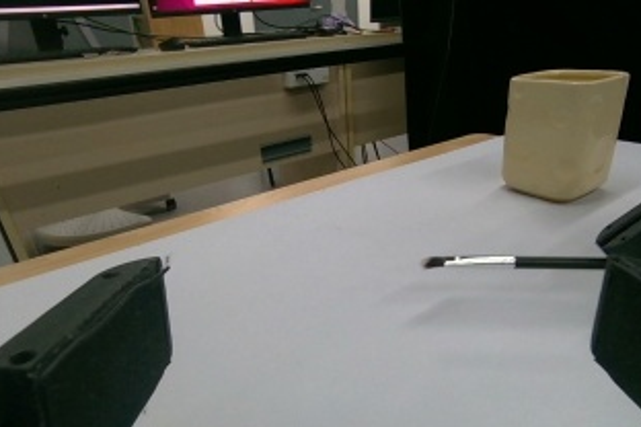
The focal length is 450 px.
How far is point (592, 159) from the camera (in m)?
0.402
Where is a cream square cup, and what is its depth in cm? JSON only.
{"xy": [566, 111], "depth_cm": 38.2}
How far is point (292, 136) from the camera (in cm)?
162.6
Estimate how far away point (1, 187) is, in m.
1.181
